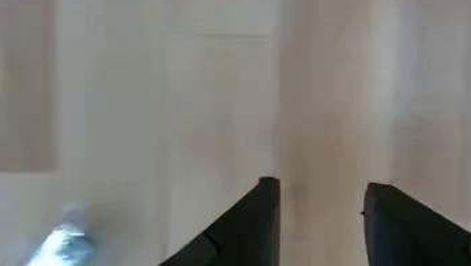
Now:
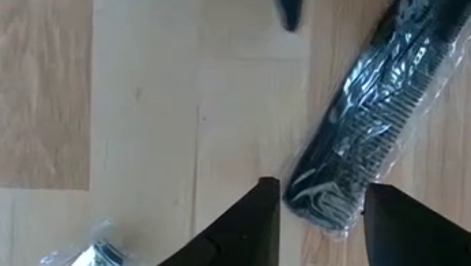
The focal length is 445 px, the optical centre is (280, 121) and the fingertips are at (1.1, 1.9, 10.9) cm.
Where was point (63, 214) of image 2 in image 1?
[30, 196]
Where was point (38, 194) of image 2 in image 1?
[5, 178]
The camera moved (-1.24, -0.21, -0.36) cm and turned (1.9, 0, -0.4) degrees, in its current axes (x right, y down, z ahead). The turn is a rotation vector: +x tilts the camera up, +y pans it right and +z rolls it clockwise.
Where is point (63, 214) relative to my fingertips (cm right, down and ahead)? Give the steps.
In image 1: (30, 196)
Lens distortion: small
With the camera's turn undone = (30, 196) rotated by (-1.9, 0, 0.4) degrees = (28, 210)
Disparity in x = 28 - 63 = -35 px
Pixels from centre = 28 - 280 = -252 px
Depth = (focal length · move right - pixels from centre · move ahead) / disparity = (445 · (-1.24) - (-252) · (-0.36)) / (-35) = (-551.8 - 90.72) / (-35) = -642.52 / (-35) = 18.4 cm
Right of the camera = (x - centre x) · depth / focal length = (63 - 280) · 18.4 / 445 = -9.0 cm
Down from the camera = (y - centre y) · depth / focal length = (214 - 121) · 18.4 / 445 = 3.8 cm
Offset = (right, down, depth) - fingertips = (-9.0, 3.8, 18.4) - (1.1, 1.9, 10.9) = (-10.1, 1.9, 7.5) cm
Would closing now pinch that exact spot? no
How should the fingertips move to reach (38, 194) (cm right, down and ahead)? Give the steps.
In image 1: (5, 178)
Lens distortion: small
With the camera's turn undone = (5, 178) rotated by (-1.9, 0, 0.4) degrees = (3, 191)
Disparity in x = 3 - 38 = -35 px
Pixels from centre = 3 - 280 = -277 px
Depth = (focal length · move right - pixels from centre · move ahead) / disparity = (445 · (-1.24) - (-277) · (-0.36)) / (-35) = (-551.8 - 99.72) / (-35) = -651.52 / (-35) = 18.6 cm
Right of the camera = (x - centre x) · depth / focal length = (38 - 280) · 18.6 / 445 = -10.1 cm
Down from the camera = (y - centre y) · depth / focal length = (194 - 121) · 18.6 / 445 = 3.1 cm
Offset = (right, down, depth) - fingertips = (-10.1, 3.1, 18.6) - (1.1, 1.9, 10.9) = (-11.2, 1.2, 7.7) cm
Would closing now pinch that exact spot? no
